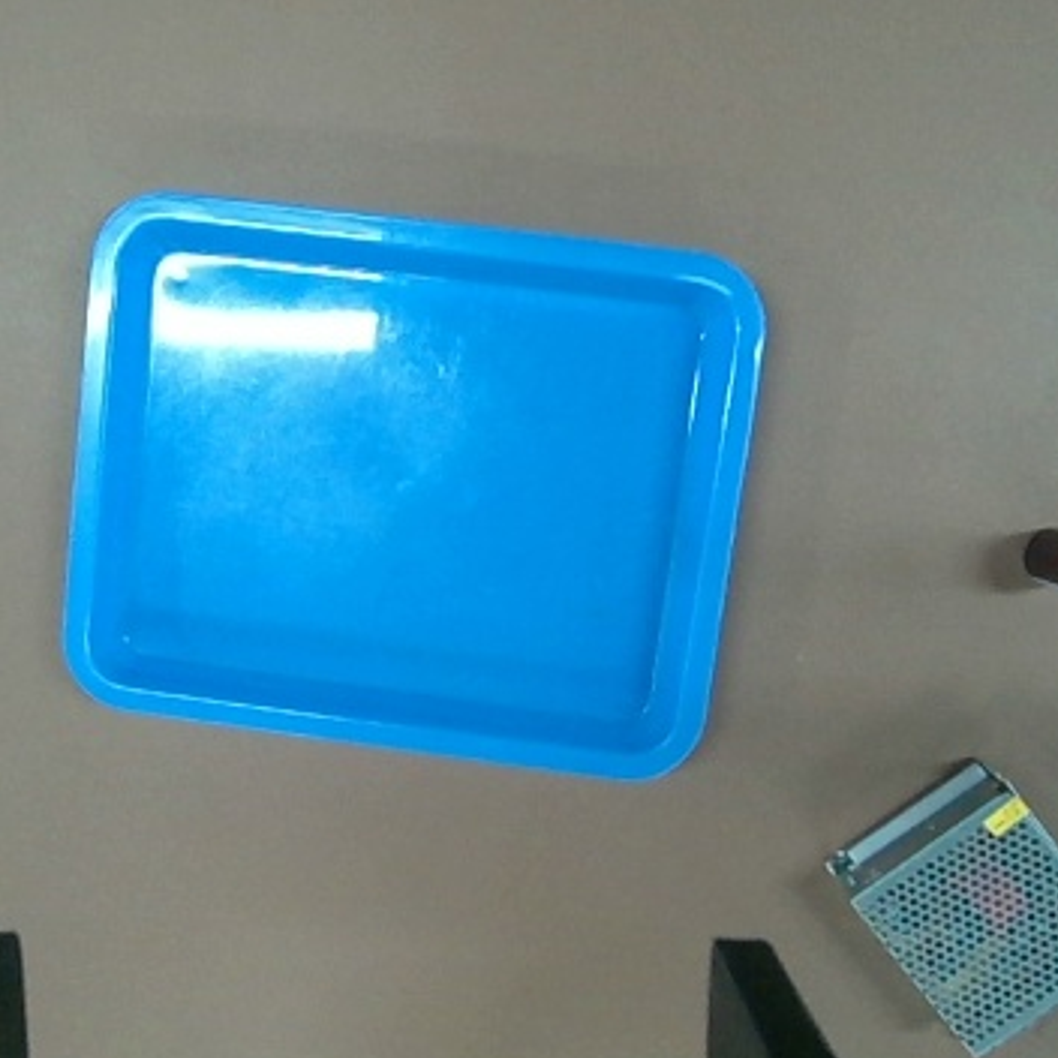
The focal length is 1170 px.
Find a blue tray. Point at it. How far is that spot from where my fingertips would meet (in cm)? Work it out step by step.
Where the fingertips would meet: at (366, 1003), depth ≈ 16.4 cm
Blue tray: at (413, 473), depth ≈ 61.0 cm
Ahead = object depth - fingertip depth = 61.0 - 16.4 = 44.6 cm
Right of the fingertips ≈ -0.3 cm
Down from the fingertips ≈ -10.9 cm
Straight-line distance = sqrt(ahead^2 + right^2 + down^2) = sqrt(44.6^2 + (-0.3)^2 + (-10.9)^2) = 45.9 cm
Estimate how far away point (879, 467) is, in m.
0.60
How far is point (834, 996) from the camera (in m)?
0.64
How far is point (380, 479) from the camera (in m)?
0.61
